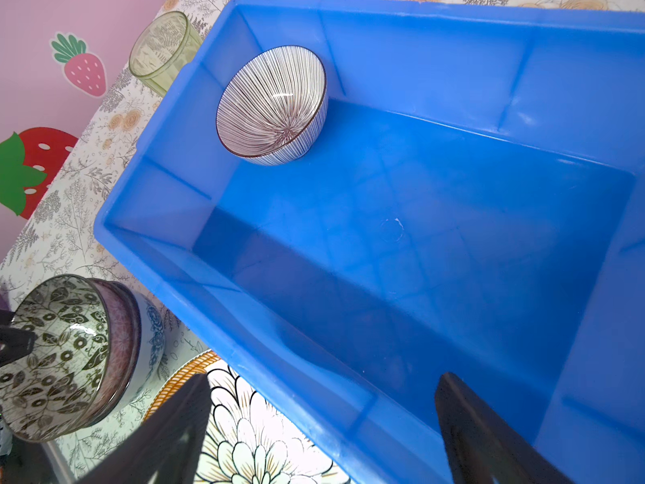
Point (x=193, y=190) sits 0.286 m from the camera.
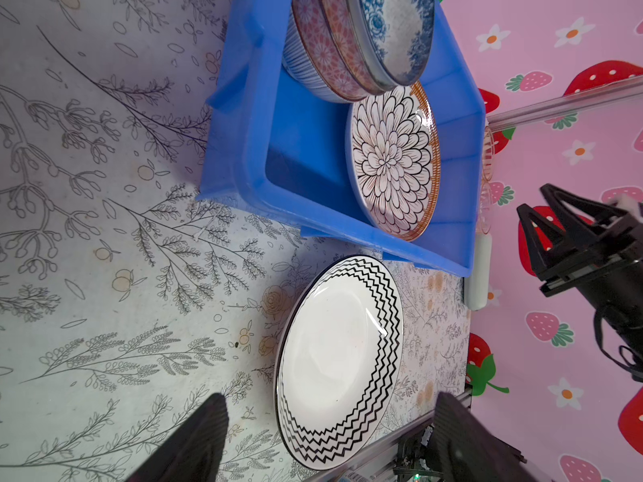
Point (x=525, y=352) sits 0.659 m from the camera.
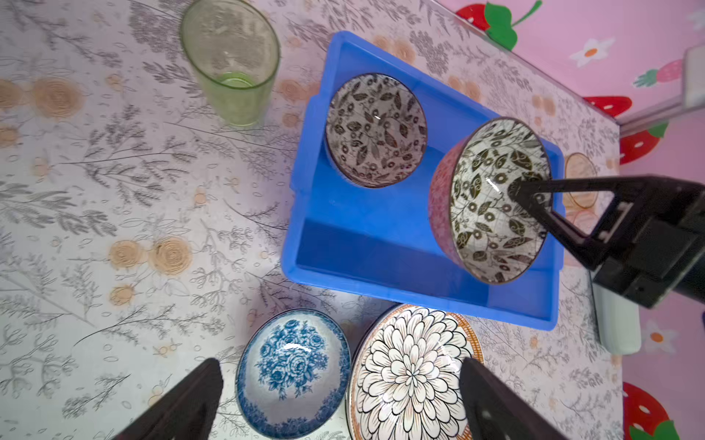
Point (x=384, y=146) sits 0.322 m from the camera.
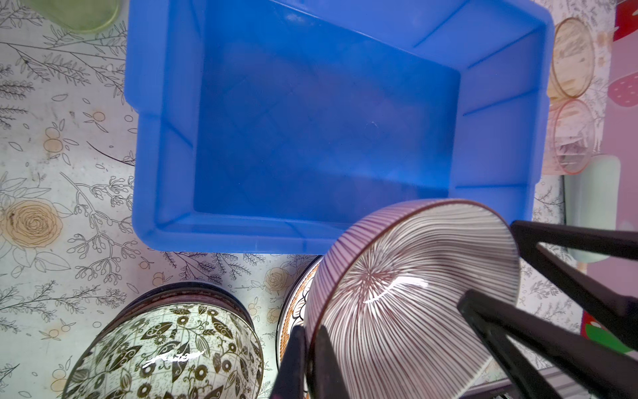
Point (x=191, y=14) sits 0.176 m from the camera.
